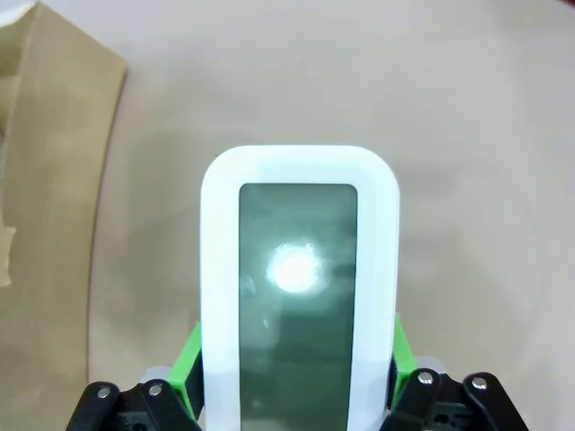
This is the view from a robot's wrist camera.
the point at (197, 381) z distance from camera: 11 centimetres.
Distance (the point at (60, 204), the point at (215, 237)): 11 centimetres.
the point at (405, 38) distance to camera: 18 centimetres.
